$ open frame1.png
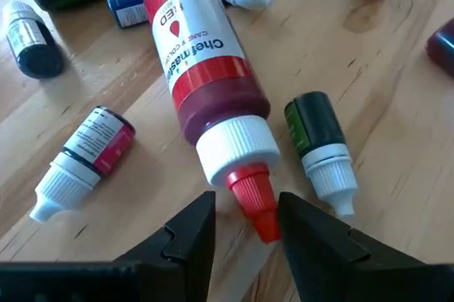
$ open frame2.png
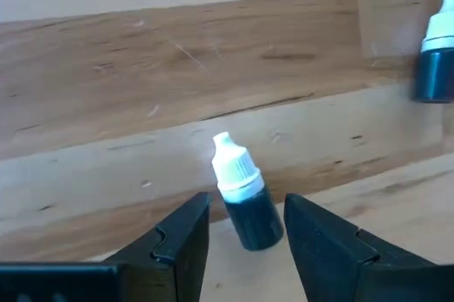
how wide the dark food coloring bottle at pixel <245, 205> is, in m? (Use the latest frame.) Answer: 0.017
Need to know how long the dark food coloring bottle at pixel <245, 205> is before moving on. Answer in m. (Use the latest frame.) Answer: 0.050
